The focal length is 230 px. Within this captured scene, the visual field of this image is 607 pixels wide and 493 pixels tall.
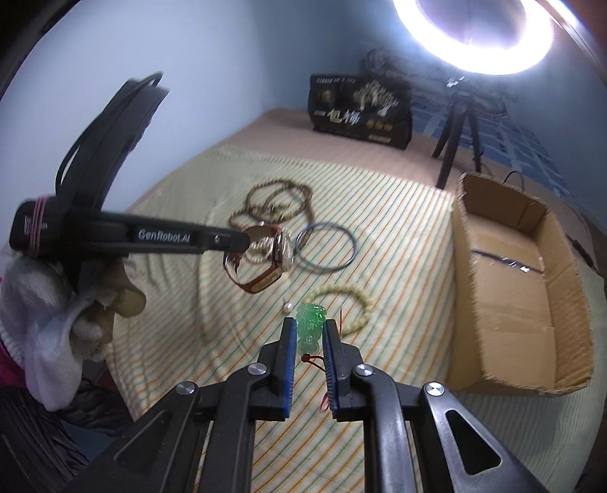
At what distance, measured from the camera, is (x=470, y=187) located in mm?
248

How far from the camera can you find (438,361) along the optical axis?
0.564 feet

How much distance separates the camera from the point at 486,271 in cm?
21.4

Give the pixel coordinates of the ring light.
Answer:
[472,34]

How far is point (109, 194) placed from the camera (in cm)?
37.5

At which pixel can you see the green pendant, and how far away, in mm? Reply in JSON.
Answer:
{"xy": [311, 328], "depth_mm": 121}

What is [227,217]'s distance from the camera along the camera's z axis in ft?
1.077

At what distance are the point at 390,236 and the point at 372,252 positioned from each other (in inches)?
1.45

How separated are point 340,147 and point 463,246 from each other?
350 millimetres

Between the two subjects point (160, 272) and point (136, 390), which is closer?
point (136, 390)

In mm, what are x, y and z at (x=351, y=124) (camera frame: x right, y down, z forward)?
(102, -308, 442)

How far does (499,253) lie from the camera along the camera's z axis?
0.730 feet

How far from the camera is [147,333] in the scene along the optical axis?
0.225m

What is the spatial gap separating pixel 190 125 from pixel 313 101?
0.313m

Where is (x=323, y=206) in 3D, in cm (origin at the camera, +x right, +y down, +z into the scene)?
(2.5, -7.9, 31.7)

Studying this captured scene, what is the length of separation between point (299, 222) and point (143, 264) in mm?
245

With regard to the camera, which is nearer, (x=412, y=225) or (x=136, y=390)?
(x=136, y=390)

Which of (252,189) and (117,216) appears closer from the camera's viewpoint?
(117,216)

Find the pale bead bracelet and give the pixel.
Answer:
[354,299]

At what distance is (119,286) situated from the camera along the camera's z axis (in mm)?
106
